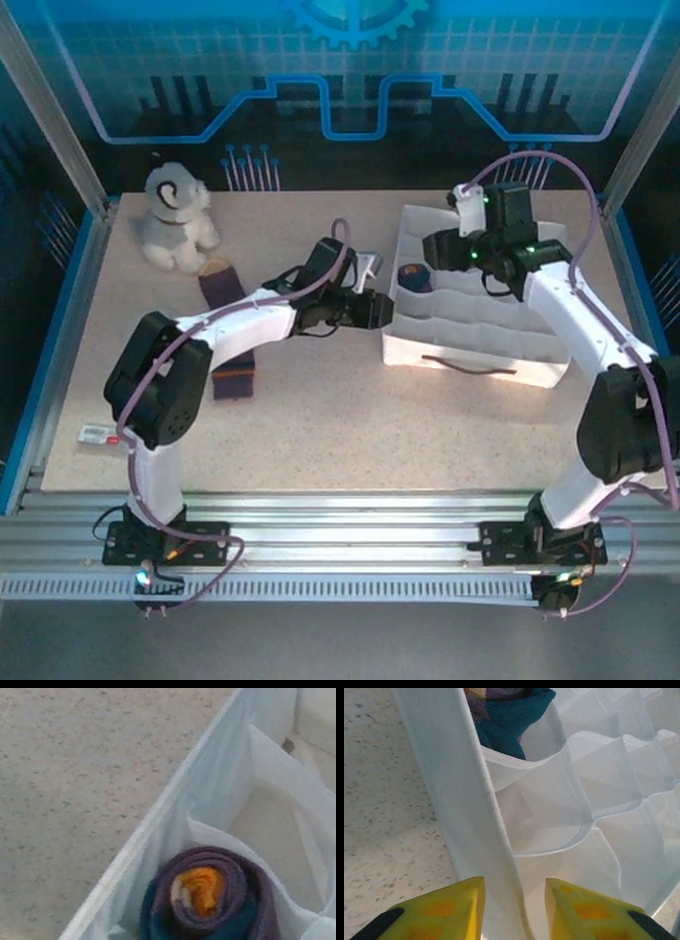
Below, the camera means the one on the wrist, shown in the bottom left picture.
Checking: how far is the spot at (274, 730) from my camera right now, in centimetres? About 30.9 centimetres.
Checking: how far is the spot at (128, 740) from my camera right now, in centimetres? About 37.1 centimetres.
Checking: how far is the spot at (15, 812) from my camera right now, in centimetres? About 36.8 centimetres.
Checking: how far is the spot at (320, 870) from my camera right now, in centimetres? About 30.4 centimetres.
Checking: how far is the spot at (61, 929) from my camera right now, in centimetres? About 32.7 centimetres.
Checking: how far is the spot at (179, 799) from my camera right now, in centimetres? About 23.8 centimetres.
